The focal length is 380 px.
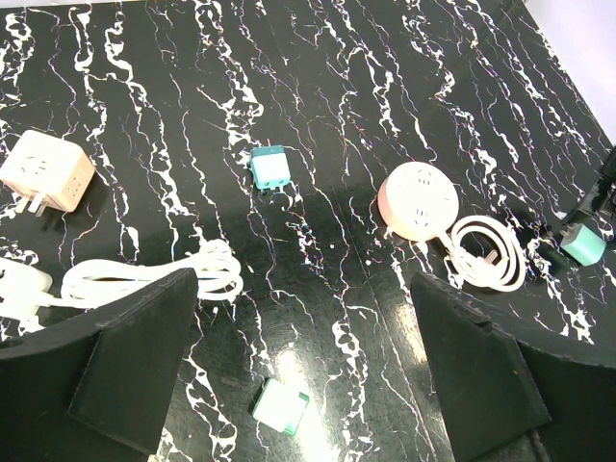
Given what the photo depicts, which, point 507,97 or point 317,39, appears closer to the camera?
point 317,39

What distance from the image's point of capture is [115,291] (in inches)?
14.41

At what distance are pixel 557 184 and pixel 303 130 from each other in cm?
40.1

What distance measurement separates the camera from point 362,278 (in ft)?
1.489

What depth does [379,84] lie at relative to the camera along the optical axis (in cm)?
56.1

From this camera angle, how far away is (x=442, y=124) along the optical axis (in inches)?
22.08

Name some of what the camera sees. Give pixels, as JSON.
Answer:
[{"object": "white cable", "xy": [145, 272]}]

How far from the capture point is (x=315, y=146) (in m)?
0.500

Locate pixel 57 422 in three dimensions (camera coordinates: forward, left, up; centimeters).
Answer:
(6.8, 4.6, -3.5)

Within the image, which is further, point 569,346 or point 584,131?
point 584,131

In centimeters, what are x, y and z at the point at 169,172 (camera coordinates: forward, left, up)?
(44.5, 16.6, 7.3)

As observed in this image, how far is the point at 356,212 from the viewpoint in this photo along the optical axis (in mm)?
481

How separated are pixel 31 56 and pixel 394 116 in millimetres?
475

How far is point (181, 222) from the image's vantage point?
42.8 centimetres

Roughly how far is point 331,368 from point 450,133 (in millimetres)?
382

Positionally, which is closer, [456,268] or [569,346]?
[569,346]

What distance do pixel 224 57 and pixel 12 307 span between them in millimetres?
391

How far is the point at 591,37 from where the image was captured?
66.2 centimetres
